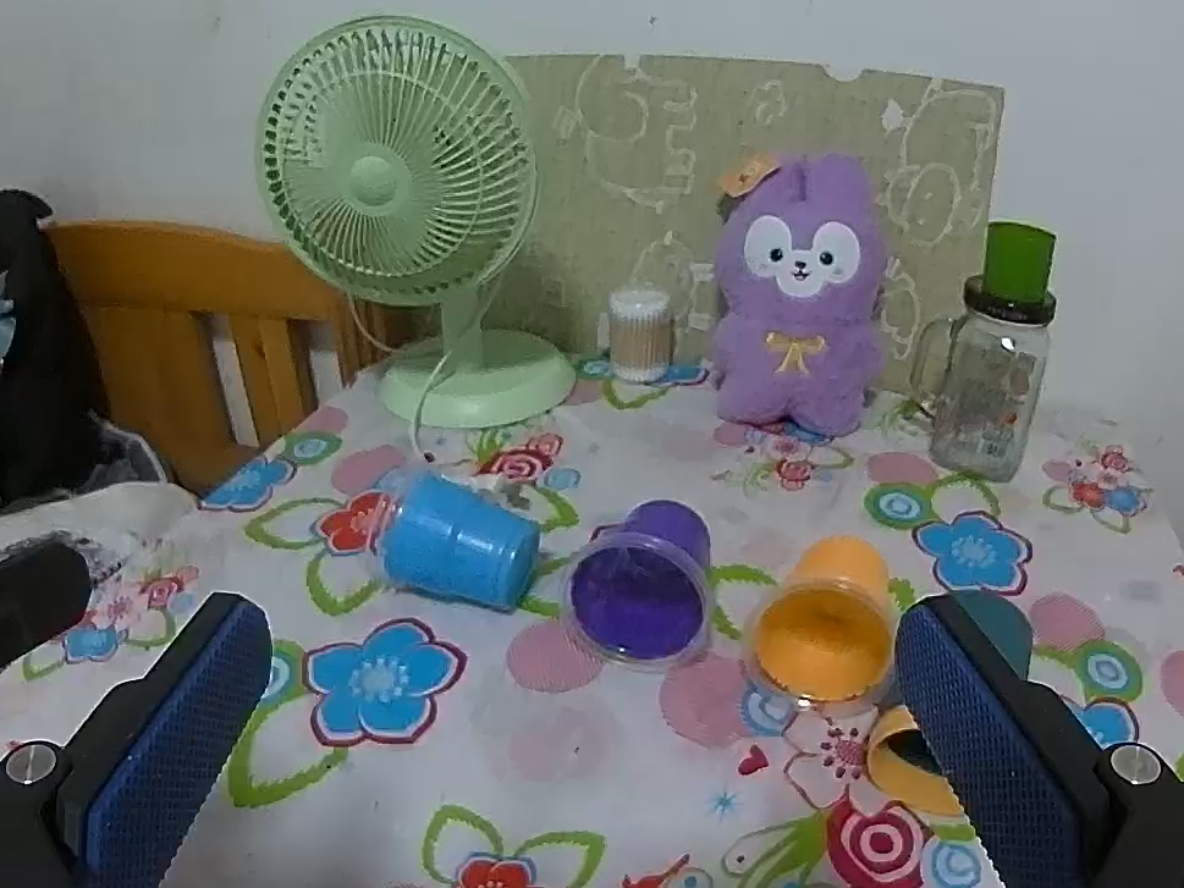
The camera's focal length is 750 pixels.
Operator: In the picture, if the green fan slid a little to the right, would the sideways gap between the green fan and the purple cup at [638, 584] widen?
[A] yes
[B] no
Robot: B
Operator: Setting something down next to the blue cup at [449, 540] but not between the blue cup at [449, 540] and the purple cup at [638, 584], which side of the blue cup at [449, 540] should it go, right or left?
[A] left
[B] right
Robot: A
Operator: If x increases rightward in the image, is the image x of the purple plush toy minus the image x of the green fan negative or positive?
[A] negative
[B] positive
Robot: B
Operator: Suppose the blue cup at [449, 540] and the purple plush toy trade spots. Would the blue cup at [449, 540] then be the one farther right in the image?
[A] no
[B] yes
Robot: B
